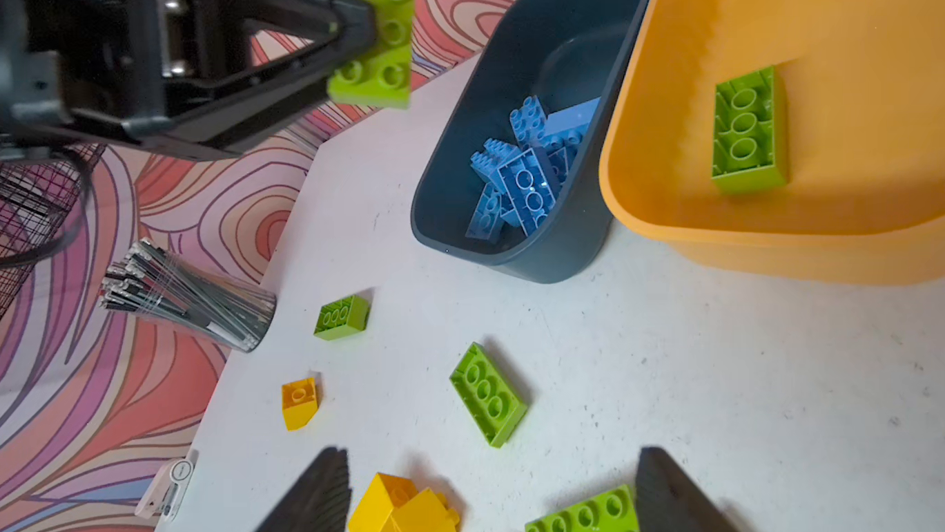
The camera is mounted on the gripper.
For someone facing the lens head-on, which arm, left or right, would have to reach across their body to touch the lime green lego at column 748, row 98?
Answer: right
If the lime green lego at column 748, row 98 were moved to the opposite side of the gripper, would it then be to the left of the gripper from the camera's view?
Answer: yes
